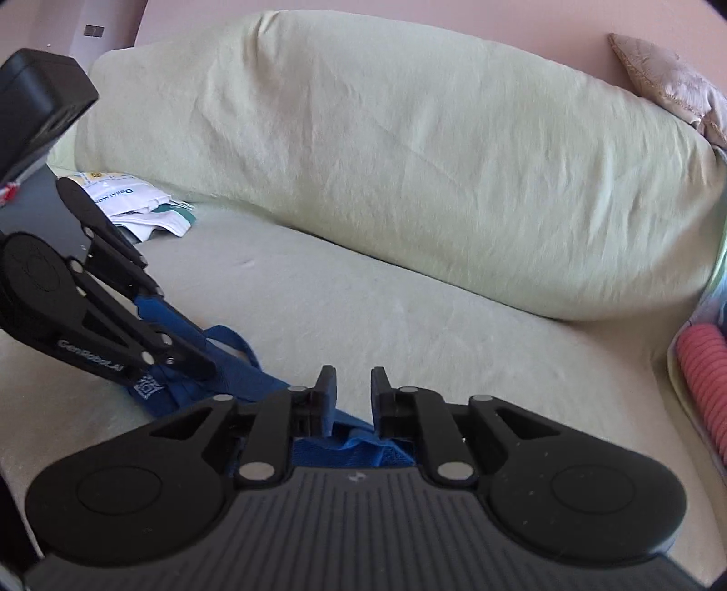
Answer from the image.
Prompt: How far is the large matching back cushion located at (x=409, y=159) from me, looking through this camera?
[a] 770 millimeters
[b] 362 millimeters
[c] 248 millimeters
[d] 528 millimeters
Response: [d] 528 millimeters

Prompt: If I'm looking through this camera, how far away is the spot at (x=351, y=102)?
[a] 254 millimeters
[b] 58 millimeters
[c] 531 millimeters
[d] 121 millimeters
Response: [c] 531 millimeters

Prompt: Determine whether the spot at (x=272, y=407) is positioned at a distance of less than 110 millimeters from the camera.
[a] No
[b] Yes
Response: [b] Yes

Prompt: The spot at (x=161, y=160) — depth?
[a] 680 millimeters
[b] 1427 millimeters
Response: [a] 680 millimeters

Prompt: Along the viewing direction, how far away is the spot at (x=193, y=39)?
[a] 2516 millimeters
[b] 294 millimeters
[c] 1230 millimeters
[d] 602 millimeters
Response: [d] 602 millimeters

